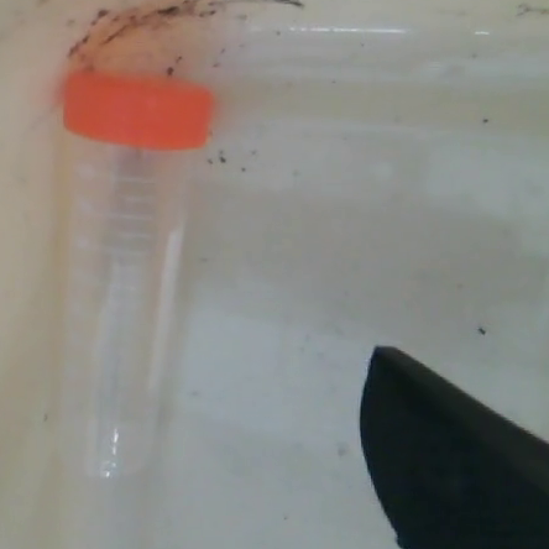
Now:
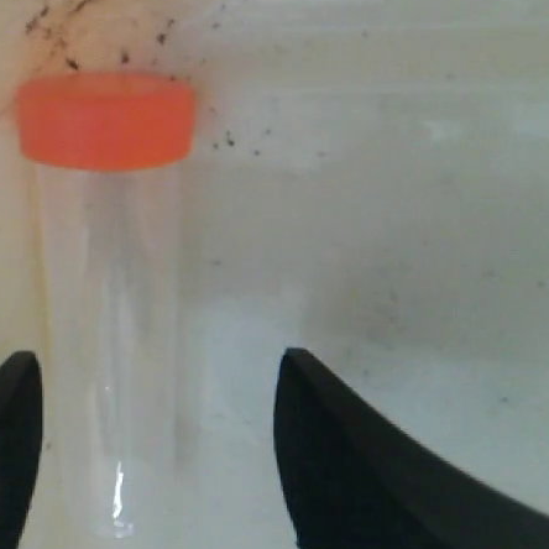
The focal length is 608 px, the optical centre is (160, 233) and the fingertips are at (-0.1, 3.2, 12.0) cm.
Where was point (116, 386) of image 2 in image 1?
[117, 344]
